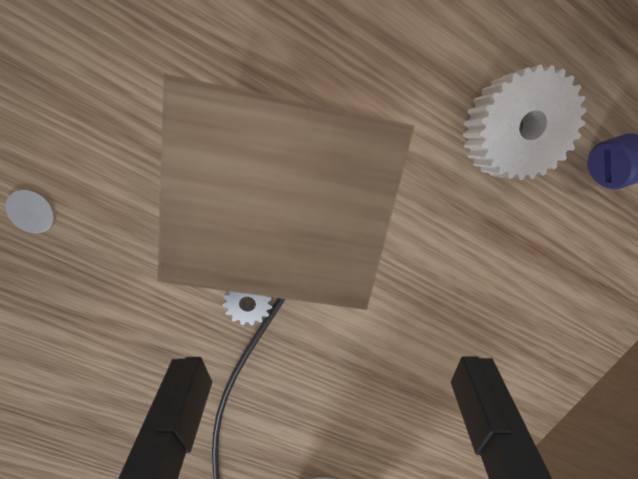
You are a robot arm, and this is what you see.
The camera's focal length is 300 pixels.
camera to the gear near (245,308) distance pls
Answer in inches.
~6.1 inches
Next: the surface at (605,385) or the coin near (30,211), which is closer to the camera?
the coin near (30,211)
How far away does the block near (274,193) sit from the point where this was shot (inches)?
~2.9 inches
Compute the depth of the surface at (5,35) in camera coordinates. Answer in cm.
~11.9 centimetres
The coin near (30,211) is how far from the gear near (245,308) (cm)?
~10.7 centimetres
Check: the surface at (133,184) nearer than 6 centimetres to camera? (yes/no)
no
